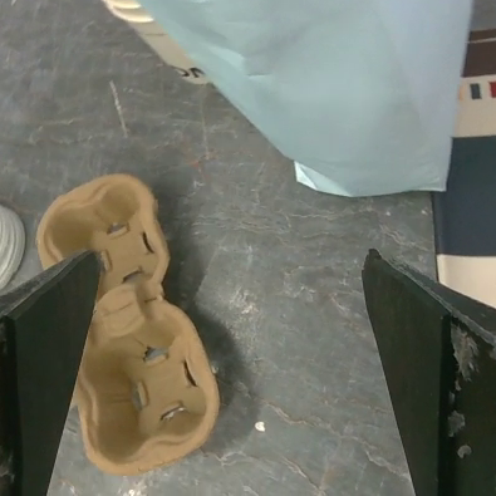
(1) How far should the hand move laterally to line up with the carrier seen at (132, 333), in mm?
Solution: Should be 73 millimeters to the left.
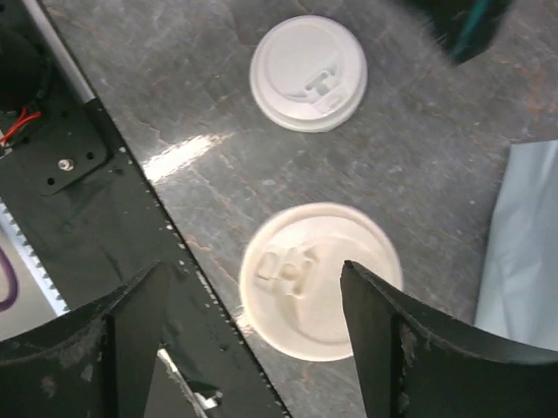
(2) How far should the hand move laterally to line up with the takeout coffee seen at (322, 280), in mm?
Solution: Should be 36 millimeters to the right.
